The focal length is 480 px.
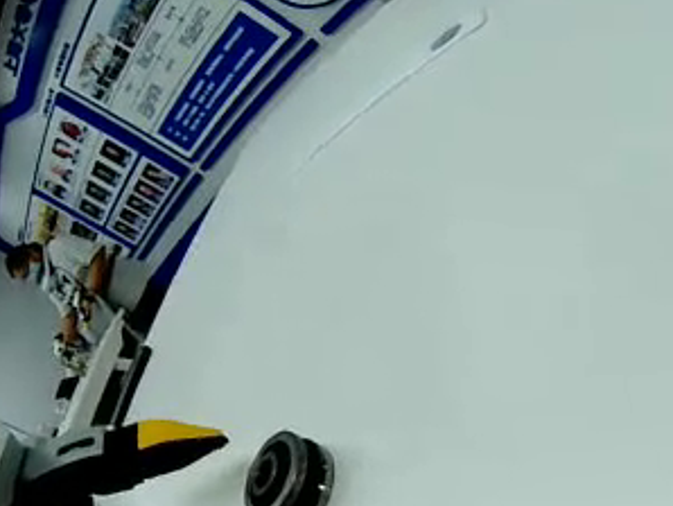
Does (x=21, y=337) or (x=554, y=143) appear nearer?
(x=554, y=143)

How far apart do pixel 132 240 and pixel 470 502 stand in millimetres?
3802

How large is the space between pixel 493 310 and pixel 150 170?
10.281 ft

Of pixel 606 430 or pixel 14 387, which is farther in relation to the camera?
pixel 14 387

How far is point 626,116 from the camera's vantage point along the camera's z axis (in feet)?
0.549

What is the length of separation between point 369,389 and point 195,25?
2436 millimetres

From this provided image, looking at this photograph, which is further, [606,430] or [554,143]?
[554,143]

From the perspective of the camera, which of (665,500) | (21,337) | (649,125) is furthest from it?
(21,337)

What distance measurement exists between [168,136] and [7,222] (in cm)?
209.8

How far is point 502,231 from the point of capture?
0.616ft

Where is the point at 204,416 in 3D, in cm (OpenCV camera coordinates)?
(-10.4, 12.2, 34.4)

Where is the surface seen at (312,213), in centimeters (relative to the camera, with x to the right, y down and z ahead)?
(-2.0, -3.4, 40.8)

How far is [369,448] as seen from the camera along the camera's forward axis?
0.173 m

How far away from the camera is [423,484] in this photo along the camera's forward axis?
140mm

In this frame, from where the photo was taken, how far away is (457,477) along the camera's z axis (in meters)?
0.132

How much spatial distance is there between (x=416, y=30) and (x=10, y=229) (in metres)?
4.322

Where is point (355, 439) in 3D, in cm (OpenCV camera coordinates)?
(0.7, 7.5, 18.3)

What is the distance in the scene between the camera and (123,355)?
210.7 cm

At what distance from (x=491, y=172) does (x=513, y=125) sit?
3.5 cm

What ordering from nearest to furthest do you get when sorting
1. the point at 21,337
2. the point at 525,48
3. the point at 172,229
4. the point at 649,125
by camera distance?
the point at 649,125, the point at 525,48, the point at 172,229, the point at 21,337

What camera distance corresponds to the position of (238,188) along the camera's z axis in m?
0.866

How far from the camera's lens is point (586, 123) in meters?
0.186

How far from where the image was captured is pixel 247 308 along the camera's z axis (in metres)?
0.401
